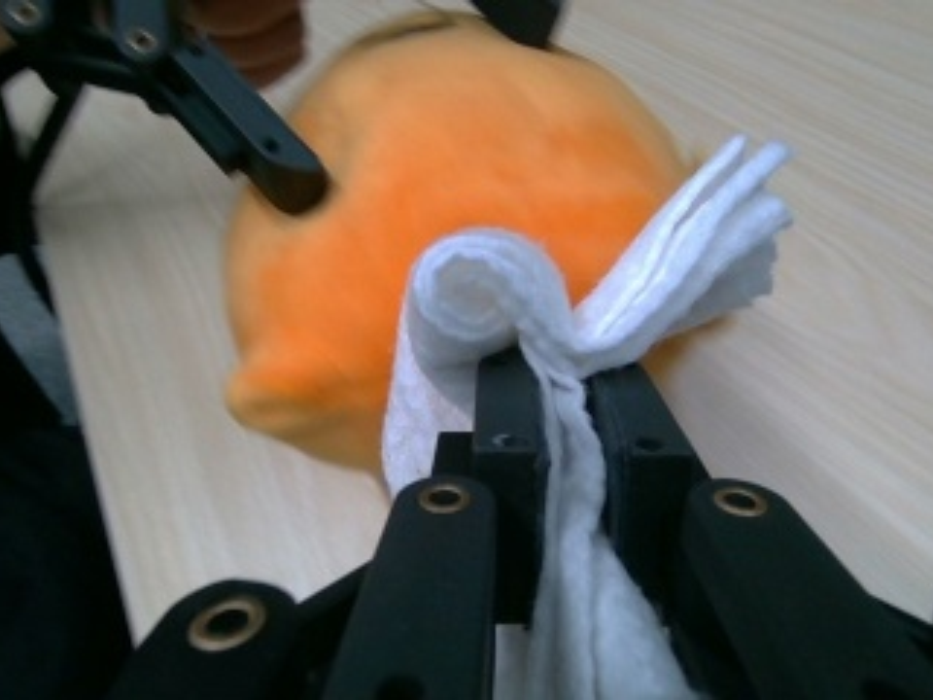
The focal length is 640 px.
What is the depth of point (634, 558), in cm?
7.7
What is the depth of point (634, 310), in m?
0.098
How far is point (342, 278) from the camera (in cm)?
13.4
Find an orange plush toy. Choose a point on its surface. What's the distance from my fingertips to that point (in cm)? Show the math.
Where the fingertips would meet: at (542, 386), depth ≈ 11.2 cm
Orange plush toy: at (467, 129), depth ≈ 13.6 cm
Forward = object depth - fingertip depth = 13.6 - 11.2 = 2.4 cm
Right of the fingertips ≈ -1.4 cm
Down from the fingertips ≈ -5.4 cm
Distance = √(forward² + right² + down²) = √(2.4² + (-1.4)² + (-5.4)²) = 6.1 cm
